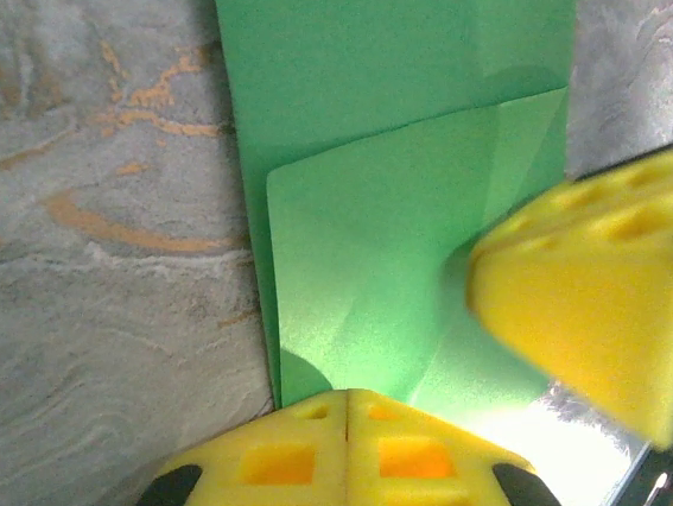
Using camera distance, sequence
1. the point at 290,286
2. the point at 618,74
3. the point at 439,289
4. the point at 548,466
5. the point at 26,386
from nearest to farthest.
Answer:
the point at 26,386 → the point at 290,286 → the point at 439,289 → the point at 618,74 → the point at 548,466

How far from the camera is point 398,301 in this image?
9.7 centimetres

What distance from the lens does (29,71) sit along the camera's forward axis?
0.164 ft

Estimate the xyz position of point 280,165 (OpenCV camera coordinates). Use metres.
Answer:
(-0.009, -0.014, 0.072)

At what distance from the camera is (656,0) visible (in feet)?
0.46

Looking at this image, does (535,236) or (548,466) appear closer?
(535,236)

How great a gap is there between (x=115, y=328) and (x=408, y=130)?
6.0 centimetres

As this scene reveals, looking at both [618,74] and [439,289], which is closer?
[439,289]

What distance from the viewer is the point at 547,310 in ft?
0.27

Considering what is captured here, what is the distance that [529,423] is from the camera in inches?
6.15

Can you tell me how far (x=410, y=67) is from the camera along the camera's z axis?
84 mm

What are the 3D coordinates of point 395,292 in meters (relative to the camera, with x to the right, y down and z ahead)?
(0.012, 0.008, 0.096)

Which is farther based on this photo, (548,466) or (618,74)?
(548,466)

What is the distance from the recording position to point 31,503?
6.2 cm

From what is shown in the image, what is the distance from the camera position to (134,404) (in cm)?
6.7

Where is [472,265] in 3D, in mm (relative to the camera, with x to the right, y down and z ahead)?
(28, 2, 94)

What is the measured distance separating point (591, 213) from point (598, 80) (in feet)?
0.21

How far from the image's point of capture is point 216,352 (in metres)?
0.07

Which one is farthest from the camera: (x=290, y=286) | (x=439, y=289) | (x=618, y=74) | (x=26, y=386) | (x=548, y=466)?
(x=548, y=466)

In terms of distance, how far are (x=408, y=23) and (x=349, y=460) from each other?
72 millimetres

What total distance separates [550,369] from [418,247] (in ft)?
0.11

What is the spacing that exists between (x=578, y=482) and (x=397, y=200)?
0.614 feet
